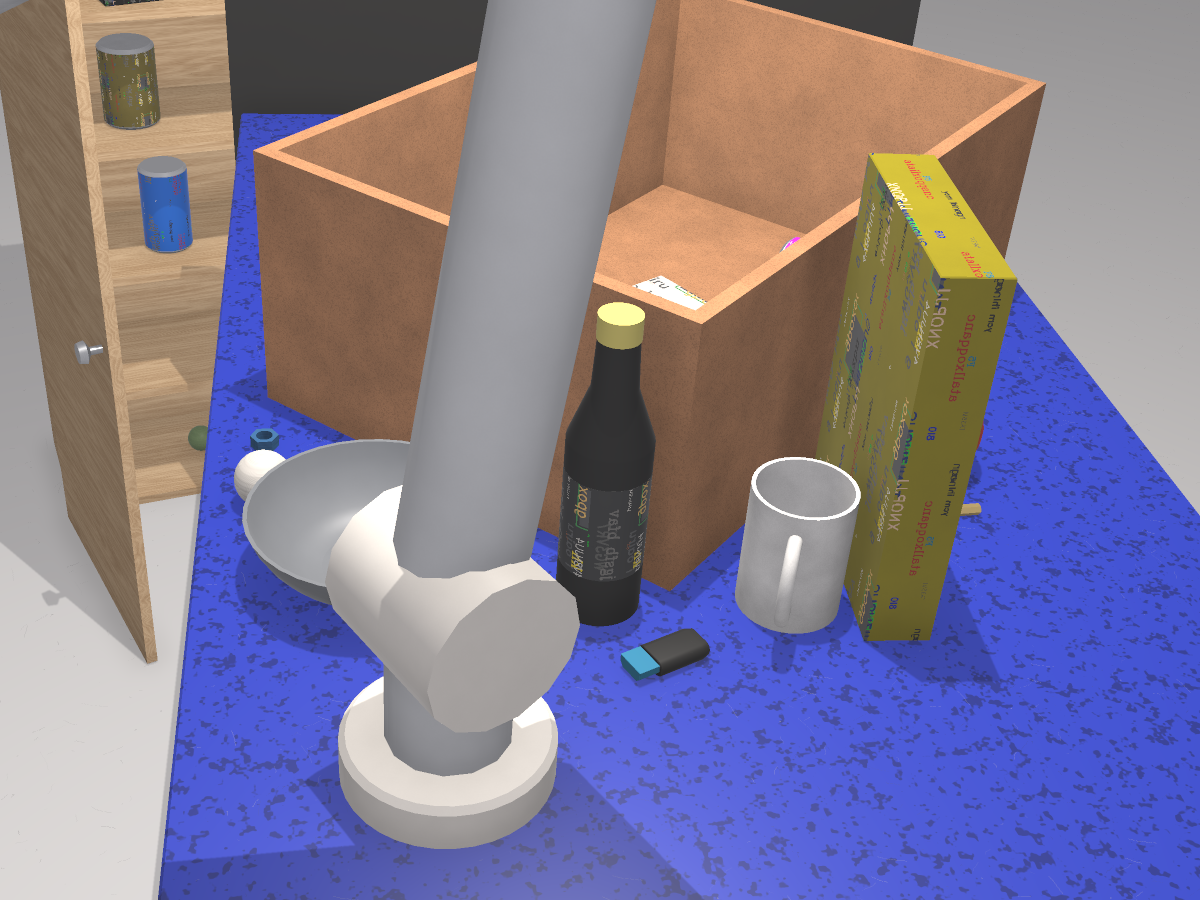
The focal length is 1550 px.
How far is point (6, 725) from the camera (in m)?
1.933
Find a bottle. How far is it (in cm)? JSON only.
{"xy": [608, 477], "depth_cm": 101.1}
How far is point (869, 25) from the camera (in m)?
1.848
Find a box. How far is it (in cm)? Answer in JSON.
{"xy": [911, 385], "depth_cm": 98.3}
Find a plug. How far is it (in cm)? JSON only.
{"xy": [665, 654], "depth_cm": 104.2}
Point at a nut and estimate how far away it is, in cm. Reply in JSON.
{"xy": [264, 439], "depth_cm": 124.1}
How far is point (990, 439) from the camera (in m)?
1.318
